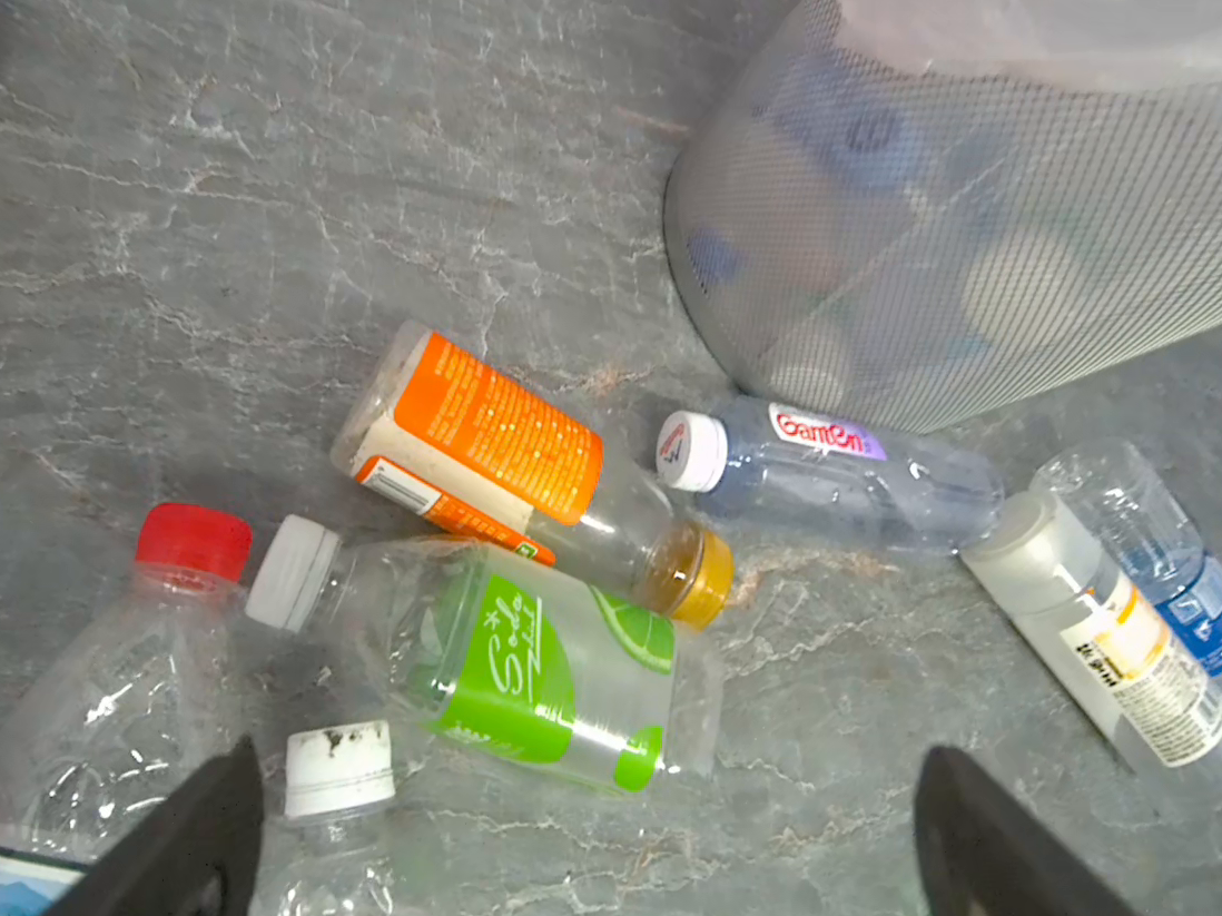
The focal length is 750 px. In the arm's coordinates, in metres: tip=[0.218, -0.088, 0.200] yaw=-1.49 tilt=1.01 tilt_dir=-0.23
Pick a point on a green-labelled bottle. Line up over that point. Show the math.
Green-labelled bottle: at (528, 676)
Going straight down, the gripper lands at: (332, 799)
Offset right in the picture ≈ 0.054 m
Offset up in the picture ≈ 0.032 m
Picture right, in the arm's axes = (cos(yaw), sin(yaw)) = (cos(-1.49), sin(-1.49)) = (0.081, -0.997)
Picture up, in the arm's axes = (-sin(yaw), cos(yaw)) = (0.997, 0.081)
Move = offset right · picture right + offset up · picture up = 0.054 · (0.081, -0.997) + 0.032 · (0.997, 0.081) = (0.036, -0.051) m
New position = tip + move = (0.218, -0.088) + (0.036, -0.051) = (0.254, -0.139) m
Distance to move = √(0.036² + (-0.051)²) = 0.062 m
Lined up before the move (within 0.02 m)? 0.062 ≥ 0.02, so no
